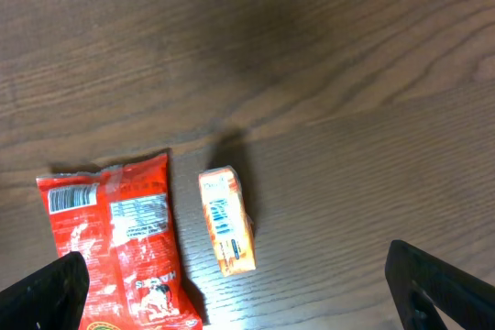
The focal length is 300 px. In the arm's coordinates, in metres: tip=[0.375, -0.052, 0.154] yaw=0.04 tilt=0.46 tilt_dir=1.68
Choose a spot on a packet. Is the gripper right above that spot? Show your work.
Packet: at (225, 214)
Where the gripper would land: (235, 218)
Offset right in the picture ~ -0.007 m
Offset up in the picture ~ 0.002 m
Picture right, in the arm's axes = (cos(yaw), sin(yaw)) = (cos(0.04), sin(0.04)) = (0.999, 0.040)
Picture up, in the arm's axes = (-sin(yaw), cos(yaw)) = (-0.040, 0.999)
Move = offset right * picture right + offset up * picture up = -0.007 * (0.999, 0.040) + 0.002 * (-0.040, 0.999) = (-0.007, 0.002) m
Goal = tip + move = (0.375, -0.052) + (-0.007, 0.002) = (0.368, -0.050) m
Distance to move = sqrt((-0.007)**2 + 0.002**2) = 0.007 m
Lined up (within 0.02 m)? 0.007 < 0.02, so yes
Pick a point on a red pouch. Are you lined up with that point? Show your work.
Red pouch: at (106, 205)
Where the gripper would land: (235, 218)
Offset right in the picture ~ -0.101 m
Offset up in the picture ~ 0.005 m
Picture right, in the arm's axes = (cos(yaw), sin(yaw)) = (cos(0.04), sin(0.04)) = (0.999, 0.040)
Picture up, in the arm's axes = (-sin(yaw), cos(yaw)) = (-0.040, 0.999)
Move = offset right * picture right + offset up * picture up = -0.101 * (0.999, 0.040) + 0.005 * (-0.040, 0.999) = (-0.101, 0.001) m
Goal = tip + move = (0.375, -0.052) + (-0.101, 0.001) = (0.274, -0.051) m
Distance to move = sqrt((-0.101)**2 + 0.001**2) = 0.101 m
Lined up (within 0.02 m)? 0.101 >= 0.02, so no
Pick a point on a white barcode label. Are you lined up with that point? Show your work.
White barcode label: at (70, 197)
Where the gripper would land: (235, 218)
Offset right in the picture ~ -0.132 m
Offset up in the picture ~ 0.011 m
Picture right, in the arm's axes = (cos(yaw), sin(yaw)) = (cos(0.04), sin(0.04)) = (0.999, 0.040)
Picture up, in the arm's axes = (-sin(yaw), cos(yaw)) = (-0.040, 0.999)
Move = offset right * picture right + offset up * picture up = -0.132 * (0.999, 0.040) + 0.011 * (-0.040, 0.999) = (-0.132, 0.006) m
Goal = tip + move = (0.375, -0.052) + (-0.132, 0.006) = (0.243, -0.046) m
Distance to move = sqrt((-0.132)**2 + 0.006**2) = 0.132 m
Lined up (within 0.02 m)? 0.132 >= 0.02, so no
